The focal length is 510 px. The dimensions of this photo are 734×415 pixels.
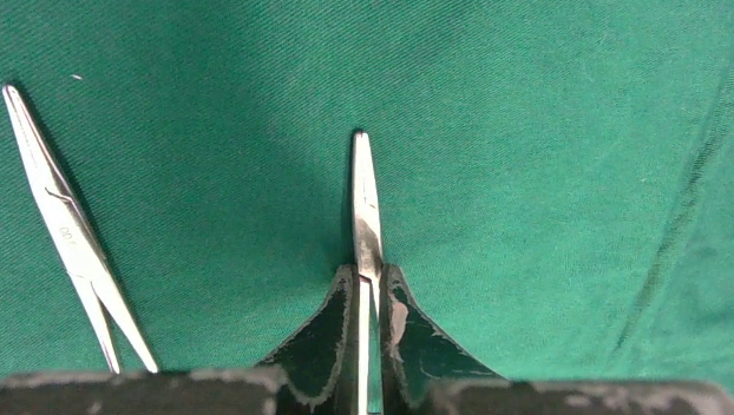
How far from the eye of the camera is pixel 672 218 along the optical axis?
0.181 meters

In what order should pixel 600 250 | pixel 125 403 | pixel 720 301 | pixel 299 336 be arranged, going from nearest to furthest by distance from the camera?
pixel 125 403 < pixel 299 336 < pixel 600 250 < pixel 720 301

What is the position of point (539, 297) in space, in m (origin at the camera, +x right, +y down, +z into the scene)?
(0.063, 0.033, 0.183)

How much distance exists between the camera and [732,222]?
0.195 meters

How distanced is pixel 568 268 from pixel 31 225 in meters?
0.160

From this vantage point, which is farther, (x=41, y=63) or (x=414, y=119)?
(x=414, y=119)

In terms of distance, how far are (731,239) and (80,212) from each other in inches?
9.02

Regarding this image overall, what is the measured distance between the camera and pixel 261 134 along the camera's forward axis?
116 mm

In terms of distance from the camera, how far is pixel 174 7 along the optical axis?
0.096m

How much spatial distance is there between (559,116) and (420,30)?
51mm

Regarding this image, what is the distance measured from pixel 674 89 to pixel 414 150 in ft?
0.268

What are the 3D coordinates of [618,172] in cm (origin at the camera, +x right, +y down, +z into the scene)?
(8.0, -1.1, 15.9)

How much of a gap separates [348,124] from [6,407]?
96 mm

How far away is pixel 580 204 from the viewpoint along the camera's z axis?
16.1cm

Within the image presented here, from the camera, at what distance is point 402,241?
5.79 inches

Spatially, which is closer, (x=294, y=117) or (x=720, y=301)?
(x=294, y=117)

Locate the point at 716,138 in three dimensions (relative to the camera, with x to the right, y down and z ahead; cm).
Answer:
(11.5, -2.3, 16.4)

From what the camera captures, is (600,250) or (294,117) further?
(600,250)

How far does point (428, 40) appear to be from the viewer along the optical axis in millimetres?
116

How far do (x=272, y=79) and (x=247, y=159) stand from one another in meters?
0.020

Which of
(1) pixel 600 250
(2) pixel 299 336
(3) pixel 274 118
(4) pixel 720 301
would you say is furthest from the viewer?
(4) pixel 720 301

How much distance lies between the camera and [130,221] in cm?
11.8

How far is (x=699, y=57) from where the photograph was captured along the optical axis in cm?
14.3
